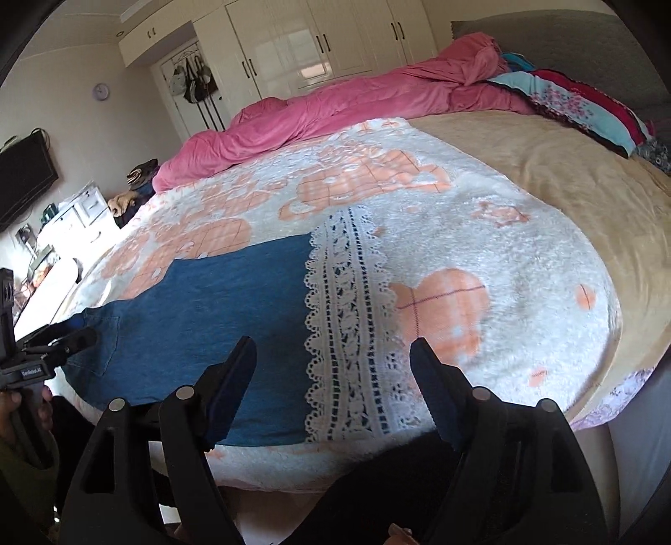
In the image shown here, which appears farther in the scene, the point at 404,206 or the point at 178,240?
the point at 178,240

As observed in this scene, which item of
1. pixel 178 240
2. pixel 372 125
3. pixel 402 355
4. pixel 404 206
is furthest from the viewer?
pixel 372 125

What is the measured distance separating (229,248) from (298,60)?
266.5 centimetres

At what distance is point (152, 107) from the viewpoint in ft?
6.91

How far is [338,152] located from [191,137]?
681 millimetres

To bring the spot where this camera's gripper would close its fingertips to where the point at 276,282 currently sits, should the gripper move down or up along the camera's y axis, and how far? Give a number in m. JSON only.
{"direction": "up", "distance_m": 0.030}

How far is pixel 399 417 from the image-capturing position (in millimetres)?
123

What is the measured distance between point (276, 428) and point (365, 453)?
60 mm

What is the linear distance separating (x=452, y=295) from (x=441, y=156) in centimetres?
30.8

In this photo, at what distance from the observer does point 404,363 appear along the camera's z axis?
5.72 inches

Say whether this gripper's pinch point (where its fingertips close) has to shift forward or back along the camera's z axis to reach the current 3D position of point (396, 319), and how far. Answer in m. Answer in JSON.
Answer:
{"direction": "forward", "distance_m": 0.041}

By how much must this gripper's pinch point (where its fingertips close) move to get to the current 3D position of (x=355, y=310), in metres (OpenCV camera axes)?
(0.014, -0.012, 0.048)

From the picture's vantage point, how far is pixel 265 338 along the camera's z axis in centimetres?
19.4

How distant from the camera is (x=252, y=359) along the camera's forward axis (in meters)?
0.10

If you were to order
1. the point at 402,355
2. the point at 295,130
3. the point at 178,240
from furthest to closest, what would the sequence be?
the point at 295,130
the point at 178,240
the point at 402,355

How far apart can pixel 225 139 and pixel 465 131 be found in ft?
2.61

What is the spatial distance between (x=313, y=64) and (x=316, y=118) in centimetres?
202.6

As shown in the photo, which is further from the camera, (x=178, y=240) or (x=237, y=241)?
(x=178, y=240)

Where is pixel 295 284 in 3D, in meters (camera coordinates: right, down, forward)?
(-0.034, 0.008, 0.224)

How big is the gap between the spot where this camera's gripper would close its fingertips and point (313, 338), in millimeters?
52

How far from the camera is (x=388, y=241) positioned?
238 mm

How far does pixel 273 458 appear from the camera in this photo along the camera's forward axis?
0.15 m

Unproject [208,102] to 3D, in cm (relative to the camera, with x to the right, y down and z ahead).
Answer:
(-164.3, -227.2, 250.4)

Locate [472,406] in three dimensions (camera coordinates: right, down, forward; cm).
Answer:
(4.3, 4.1, 6.4)

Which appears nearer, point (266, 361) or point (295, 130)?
point (266, 361)

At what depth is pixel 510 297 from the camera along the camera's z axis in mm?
156

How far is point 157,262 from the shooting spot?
40.7 centimetres
